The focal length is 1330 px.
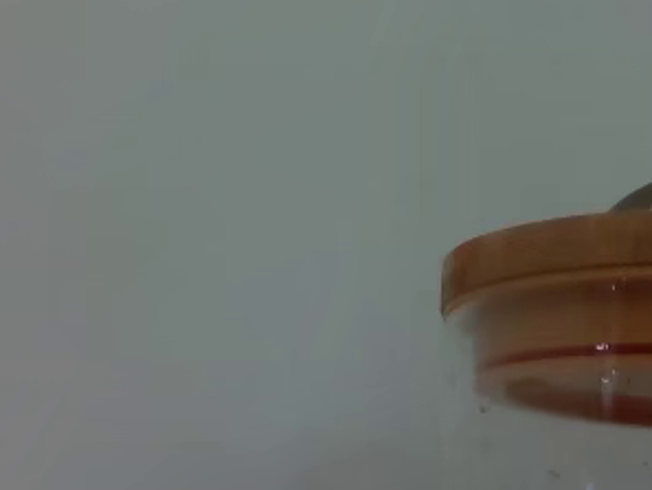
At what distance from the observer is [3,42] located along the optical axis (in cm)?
46.8

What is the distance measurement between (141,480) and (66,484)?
2.4cm

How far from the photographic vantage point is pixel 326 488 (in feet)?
1.44

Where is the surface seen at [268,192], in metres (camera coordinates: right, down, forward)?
(-0.020, -0.018, 0.459)

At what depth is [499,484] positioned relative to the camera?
14.32 inches

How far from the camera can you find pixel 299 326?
0.45m

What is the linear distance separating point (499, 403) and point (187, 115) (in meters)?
0.16

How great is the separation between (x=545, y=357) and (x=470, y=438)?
0.230 ft

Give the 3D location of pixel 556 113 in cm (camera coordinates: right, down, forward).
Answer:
(8.1, -4.7, 47.0)

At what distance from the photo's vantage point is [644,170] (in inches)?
18.38

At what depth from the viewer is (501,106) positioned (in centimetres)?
47.0

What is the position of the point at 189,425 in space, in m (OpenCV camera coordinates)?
(-0.044, 0.059, 0.440)

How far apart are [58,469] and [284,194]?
0.382 feet

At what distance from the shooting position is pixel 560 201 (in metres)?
0.46

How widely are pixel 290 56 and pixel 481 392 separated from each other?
0.530 feet

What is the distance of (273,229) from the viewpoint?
456mm

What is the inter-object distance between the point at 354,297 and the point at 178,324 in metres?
0.06

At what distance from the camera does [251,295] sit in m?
0.45
